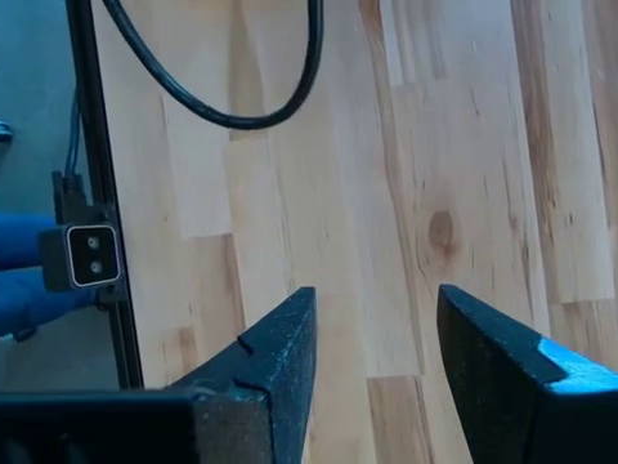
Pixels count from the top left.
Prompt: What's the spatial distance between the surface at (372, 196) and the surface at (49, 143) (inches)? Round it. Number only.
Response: 51

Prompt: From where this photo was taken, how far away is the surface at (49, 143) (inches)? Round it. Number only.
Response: 51

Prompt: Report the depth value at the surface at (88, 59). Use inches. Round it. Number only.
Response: 14

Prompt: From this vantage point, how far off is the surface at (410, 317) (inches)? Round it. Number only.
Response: 12

